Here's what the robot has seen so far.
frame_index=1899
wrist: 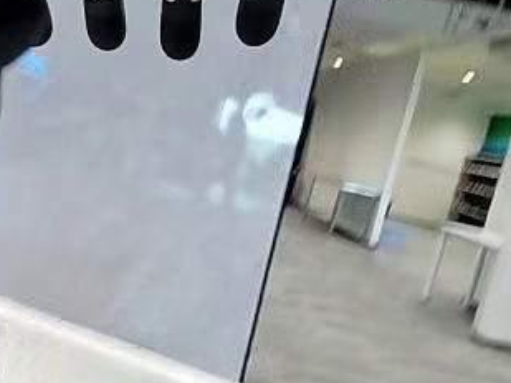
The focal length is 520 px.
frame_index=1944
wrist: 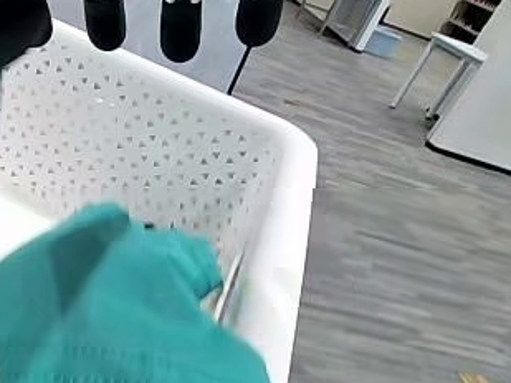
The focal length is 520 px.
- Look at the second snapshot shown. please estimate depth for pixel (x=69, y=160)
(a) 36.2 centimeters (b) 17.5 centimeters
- a
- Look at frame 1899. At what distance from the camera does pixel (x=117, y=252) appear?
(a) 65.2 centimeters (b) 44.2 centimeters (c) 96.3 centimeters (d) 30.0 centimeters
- a
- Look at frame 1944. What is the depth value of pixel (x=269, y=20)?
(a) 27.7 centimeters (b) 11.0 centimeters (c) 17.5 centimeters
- c
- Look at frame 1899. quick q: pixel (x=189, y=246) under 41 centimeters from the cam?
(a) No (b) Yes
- a
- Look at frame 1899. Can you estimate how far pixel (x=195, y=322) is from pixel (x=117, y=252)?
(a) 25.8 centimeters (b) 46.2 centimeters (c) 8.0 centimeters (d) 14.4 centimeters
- d
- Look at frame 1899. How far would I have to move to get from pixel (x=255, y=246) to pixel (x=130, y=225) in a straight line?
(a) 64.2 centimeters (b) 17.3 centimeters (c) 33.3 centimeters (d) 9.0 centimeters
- b
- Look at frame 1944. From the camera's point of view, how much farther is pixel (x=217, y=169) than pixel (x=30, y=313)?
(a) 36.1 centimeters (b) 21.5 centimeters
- b
